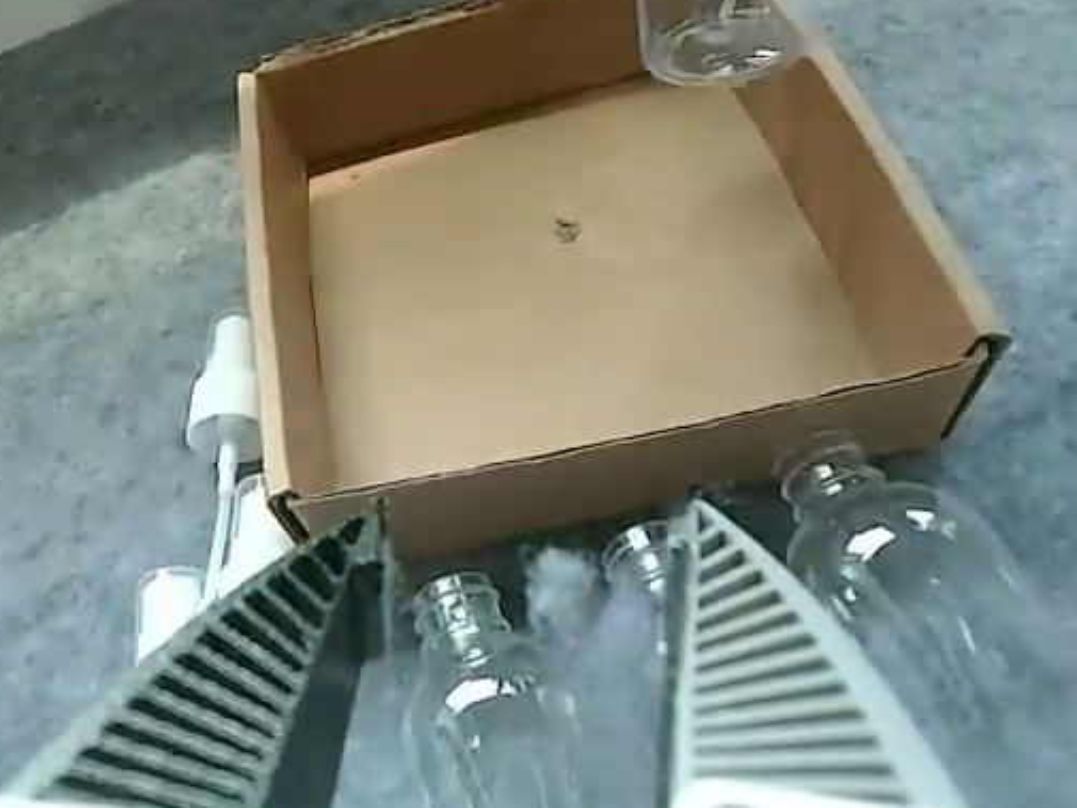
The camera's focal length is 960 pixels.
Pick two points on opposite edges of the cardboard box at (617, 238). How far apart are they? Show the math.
Actual span ≈ 15.3 cm
Edges: (254, 320), (909, 173)
Apparent span = √((909 − 254)² + (320 − 173)²) = 671 px
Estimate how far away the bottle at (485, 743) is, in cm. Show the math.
Actual span ≈ 3.6 cm
Edges: (412, 755), (579, 729)
Apparent span = √((579 − 412)² + (755 − 729)²) = 169 px
Distance = focal length × actual span ÷ apparent span = 960 × 3.6 ÷ 169 = 20.4 cm
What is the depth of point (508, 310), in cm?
26.8
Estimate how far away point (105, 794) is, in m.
0.084
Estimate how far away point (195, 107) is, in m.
0.352
